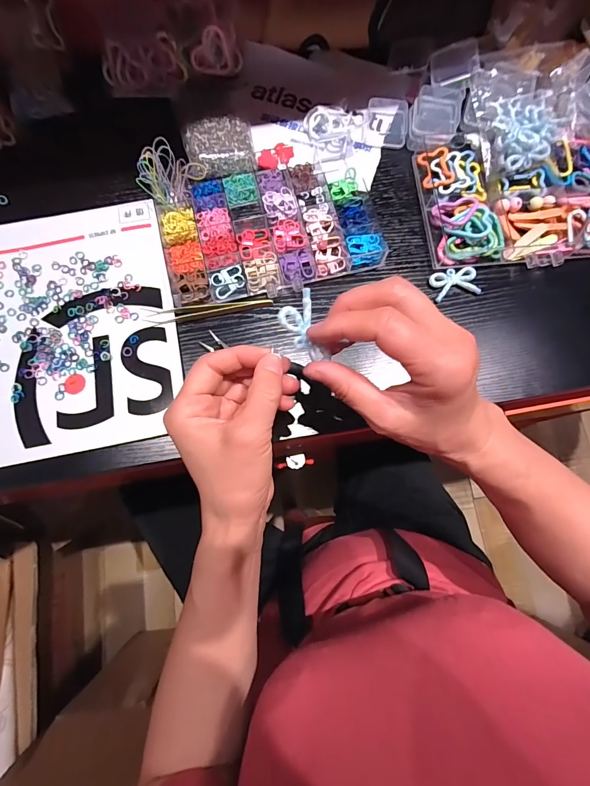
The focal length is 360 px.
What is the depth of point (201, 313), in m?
0.339
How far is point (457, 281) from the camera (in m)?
0.352
